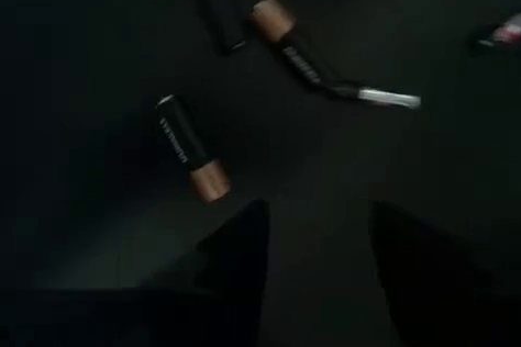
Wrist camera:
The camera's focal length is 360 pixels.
* **TCP correction for the dark copper-ended battery seen at (192, 150):** Left: 5 centimeters; up: 0 centimeters
* **forward gap from the jaw tips along the tool axis to the dark copper-ended battery seen at (192, 150):** 5 centimeters
